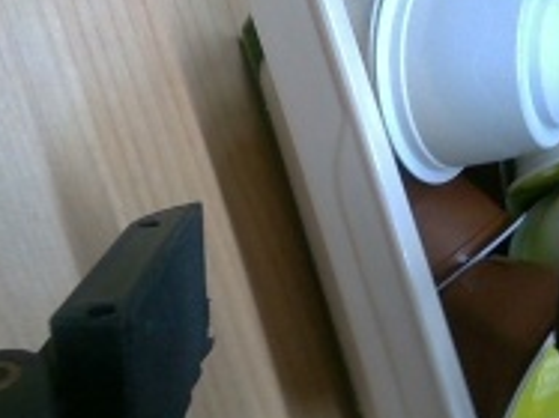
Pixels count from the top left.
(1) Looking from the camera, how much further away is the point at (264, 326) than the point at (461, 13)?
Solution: about 1.5 inches
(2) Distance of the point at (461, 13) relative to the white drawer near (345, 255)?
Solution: about 2.2 inches
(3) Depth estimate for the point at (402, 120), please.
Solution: about 5.5 inches
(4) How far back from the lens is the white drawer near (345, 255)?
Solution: about 5.4 inches
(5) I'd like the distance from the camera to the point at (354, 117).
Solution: about 5.0 inches
